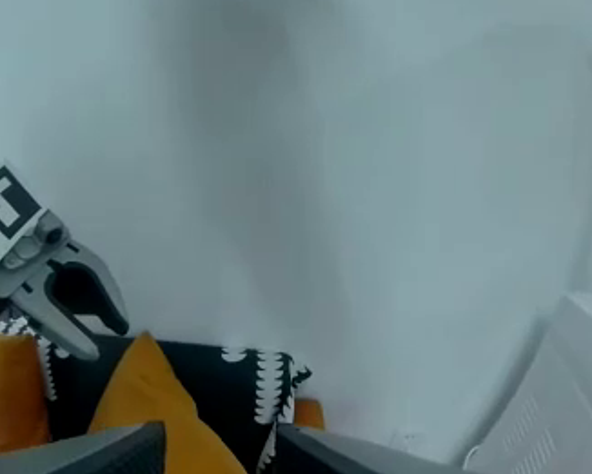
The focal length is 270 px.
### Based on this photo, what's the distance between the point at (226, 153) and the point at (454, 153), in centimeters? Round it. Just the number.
37

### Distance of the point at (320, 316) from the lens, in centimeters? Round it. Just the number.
51

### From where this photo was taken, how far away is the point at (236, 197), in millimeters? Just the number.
454

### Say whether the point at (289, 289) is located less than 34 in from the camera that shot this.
Yes.

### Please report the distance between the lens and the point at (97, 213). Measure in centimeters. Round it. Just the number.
45

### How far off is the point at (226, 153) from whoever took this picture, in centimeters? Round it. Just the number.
43

